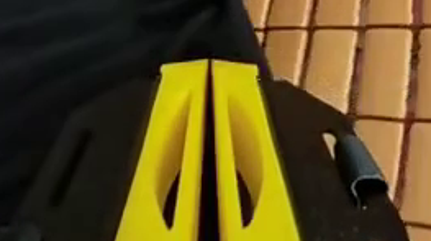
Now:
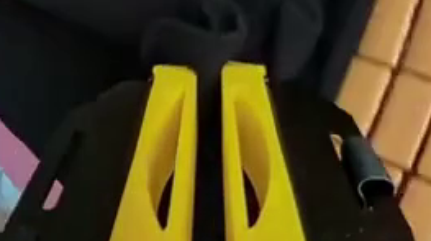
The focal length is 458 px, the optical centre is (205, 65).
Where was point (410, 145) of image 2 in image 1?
out of view
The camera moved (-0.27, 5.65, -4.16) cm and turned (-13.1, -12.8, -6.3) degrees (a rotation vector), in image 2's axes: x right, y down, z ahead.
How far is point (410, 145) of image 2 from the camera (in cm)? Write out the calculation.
Match in image 1: out of view, so can't triangulate
Depth by eye ≈ 15.9 cm
